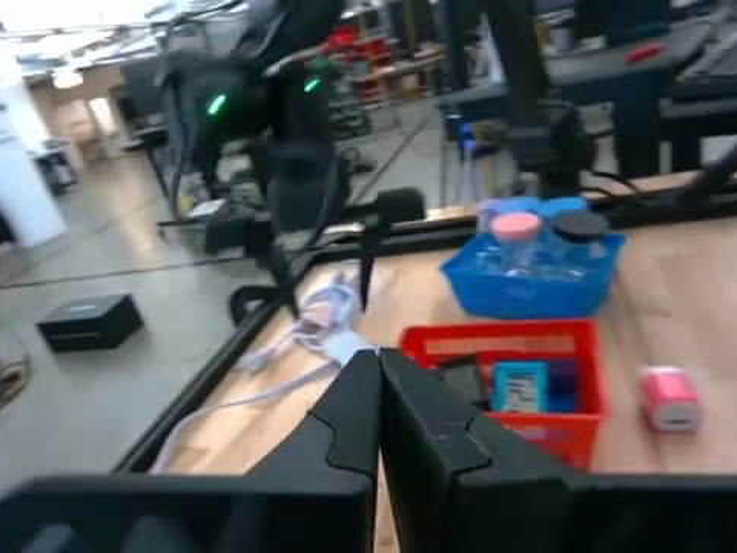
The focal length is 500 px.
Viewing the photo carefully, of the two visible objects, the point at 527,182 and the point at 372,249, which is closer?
the point at 372,249

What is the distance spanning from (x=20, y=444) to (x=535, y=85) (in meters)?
2.54

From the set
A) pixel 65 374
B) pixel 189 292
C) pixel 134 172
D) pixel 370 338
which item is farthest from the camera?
pixel 134 172

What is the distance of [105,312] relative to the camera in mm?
2809

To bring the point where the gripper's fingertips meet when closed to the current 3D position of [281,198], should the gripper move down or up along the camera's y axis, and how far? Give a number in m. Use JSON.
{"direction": "up", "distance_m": 0.080}

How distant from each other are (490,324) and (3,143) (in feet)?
19.69

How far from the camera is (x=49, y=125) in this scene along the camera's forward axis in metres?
5.07

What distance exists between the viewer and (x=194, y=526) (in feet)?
0.11

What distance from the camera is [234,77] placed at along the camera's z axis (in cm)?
36.5

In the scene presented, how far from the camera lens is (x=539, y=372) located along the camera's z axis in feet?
1.21

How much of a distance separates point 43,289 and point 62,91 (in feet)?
7.43

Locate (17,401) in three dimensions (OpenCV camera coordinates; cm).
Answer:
(-187.7, 66.9, 250.2)

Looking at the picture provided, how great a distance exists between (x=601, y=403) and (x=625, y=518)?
0.31 metres

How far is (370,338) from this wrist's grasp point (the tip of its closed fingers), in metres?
0.45

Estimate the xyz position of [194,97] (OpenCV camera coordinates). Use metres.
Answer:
(-0.124, -0.127, 0.344)

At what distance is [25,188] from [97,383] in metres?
3.71

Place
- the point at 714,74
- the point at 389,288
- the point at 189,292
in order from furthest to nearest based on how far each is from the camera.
the point at 189,292 > the point at 714,74 > the point at 389,288

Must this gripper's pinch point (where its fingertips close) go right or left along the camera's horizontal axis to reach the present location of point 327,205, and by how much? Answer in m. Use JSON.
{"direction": "left", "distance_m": 0.034}

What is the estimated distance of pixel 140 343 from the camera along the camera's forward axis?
2793mm

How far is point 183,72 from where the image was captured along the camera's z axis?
1.146 ft

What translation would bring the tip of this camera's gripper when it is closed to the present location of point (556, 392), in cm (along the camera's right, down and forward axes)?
(13.8, 6.7, 27.3)

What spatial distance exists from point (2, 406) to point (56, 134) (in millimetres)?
3721

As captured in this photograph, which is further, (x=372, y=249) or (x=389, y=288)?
(x=389, y=288)

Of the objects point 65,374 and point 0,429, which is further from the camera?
point 65,374

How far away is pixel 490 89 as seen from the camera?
1030 millimetres

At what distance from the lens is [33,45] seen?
4.65 meters

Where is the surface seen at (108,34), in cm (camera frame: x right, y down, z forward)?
(-259.9, -241.5, 476.8)
